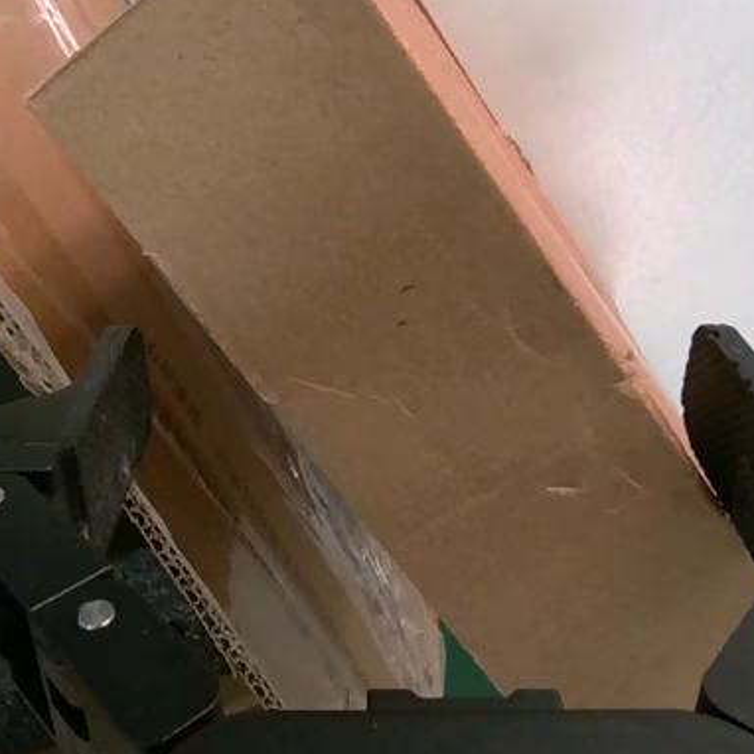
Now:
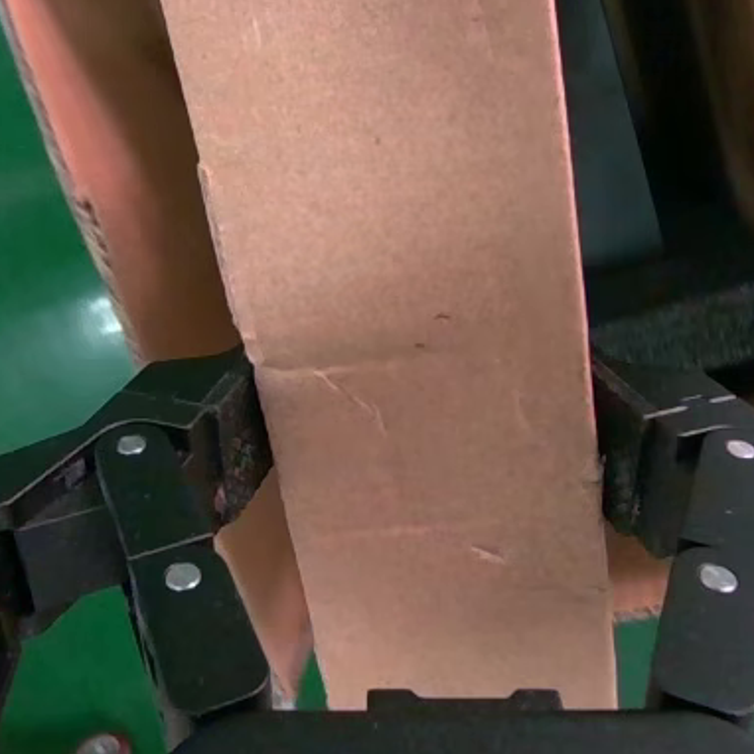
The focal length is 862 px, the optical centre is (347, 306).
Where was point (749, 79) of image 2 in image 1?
hidden
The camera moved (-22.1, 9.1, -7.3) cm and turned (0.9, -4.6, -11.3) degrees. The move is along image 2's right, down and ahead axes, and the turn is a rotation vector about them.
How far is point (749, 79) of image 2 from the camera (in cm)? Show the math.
Same point in image 1: hidden, so can't triangulate
Depth ~ 43.3 cm
